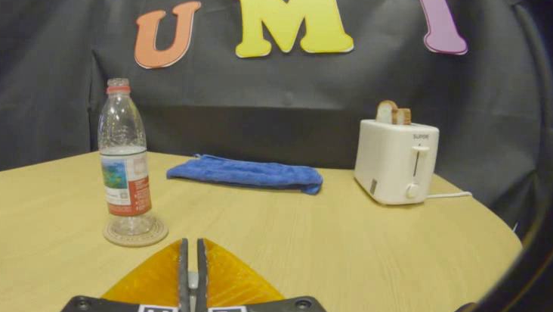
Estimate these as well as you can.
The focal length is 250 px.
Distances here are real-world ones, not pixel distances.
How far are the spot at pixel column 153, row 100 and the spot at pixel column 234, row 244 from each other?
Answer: They're about 72.1 cm apart.
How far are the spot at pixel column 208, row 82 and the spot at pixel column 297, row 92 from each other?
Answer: They're about 29.1 cm apart.
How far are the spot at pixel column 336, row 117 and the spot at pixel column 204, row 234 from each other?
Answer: They're about 48.2 cm apart.
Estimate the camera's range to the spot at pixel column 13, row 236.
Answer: 15.4 cm or so.
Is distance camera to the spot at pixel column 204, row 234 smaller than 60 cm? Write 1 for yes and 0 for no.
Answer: 1
